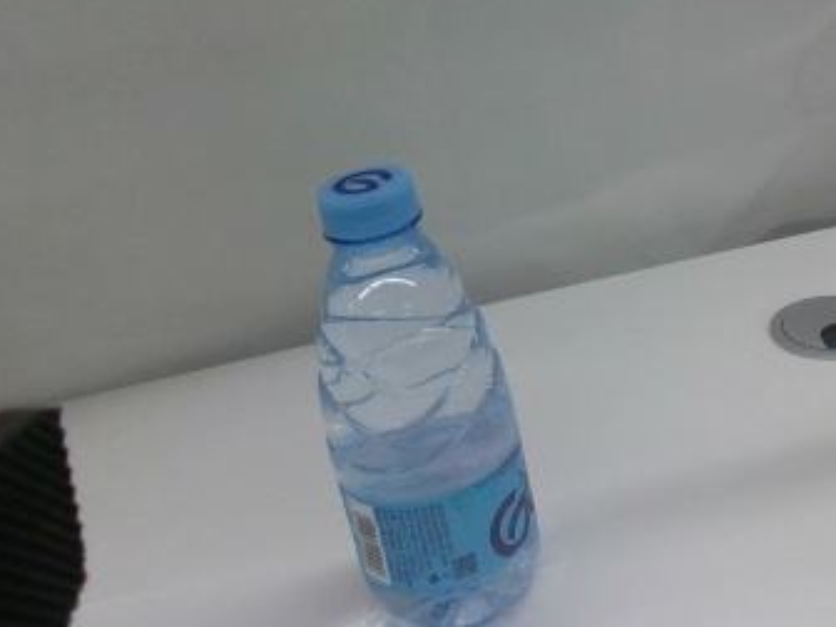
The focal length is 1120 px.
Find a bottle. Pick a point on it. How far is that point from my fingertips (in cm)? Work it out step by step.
Where the fingertips would meet: pixel (557, 489), depth ≈ 11.9 cm
Bottle: pixel (414, 391), depth ≈ 37.3 cm
Forward = object depth − fingertip depth = 37.3 − 11.9 = 25.4 cm
Right of the fingertips ≈ -3.2 cm
Down from the fingertips ≈ 3.6 cm
Straight-line distance = √(forward² + right² + down²) = √(25.4² + (-3.2)² + 3.6²) = 25.9 cm
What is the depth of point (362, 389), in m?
0.374
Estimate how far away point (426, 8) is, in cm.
59.6
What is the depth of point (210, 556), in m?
0.474
